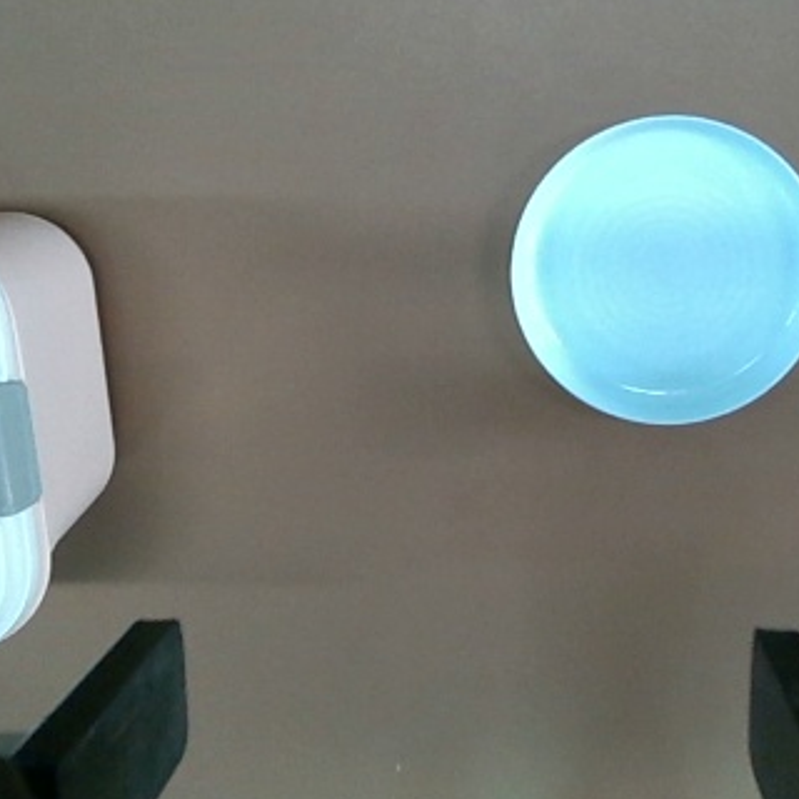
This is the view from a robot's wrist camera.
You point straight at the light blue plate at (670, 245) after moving 9.1 centimetres right and 4.3 centimetres up.
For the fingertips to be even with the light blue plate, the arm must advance 41.1 centimetres.
